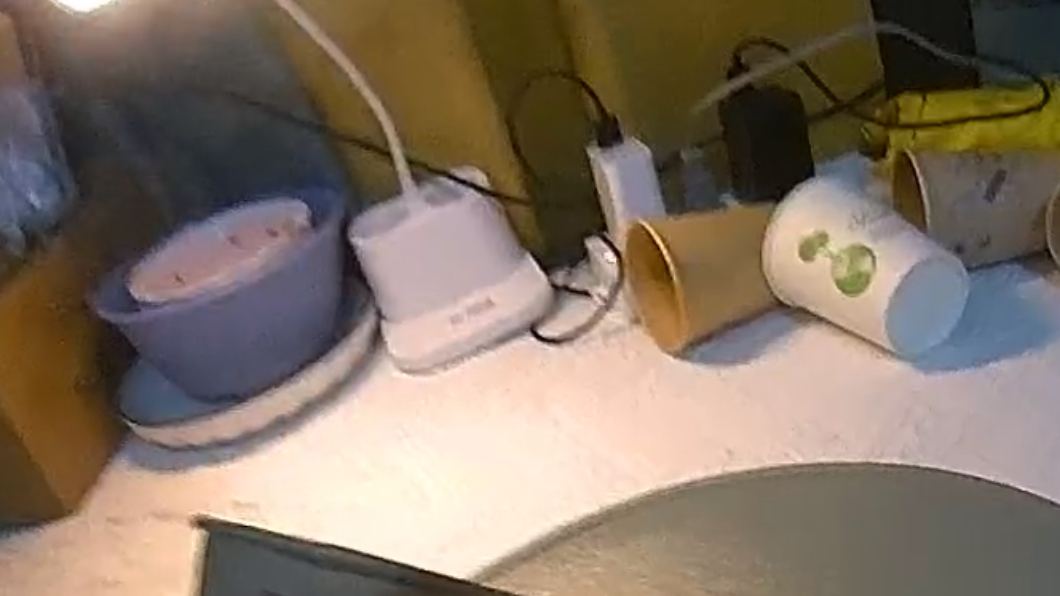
> Which way should the cup slide to reach the nearer side edge of the photo, right or left?
A: right
B: left
A
> Which of the desk lamp or the cup does not have the other one to its right, from the camera's view?
A: the cup
B: the desk lamp
A
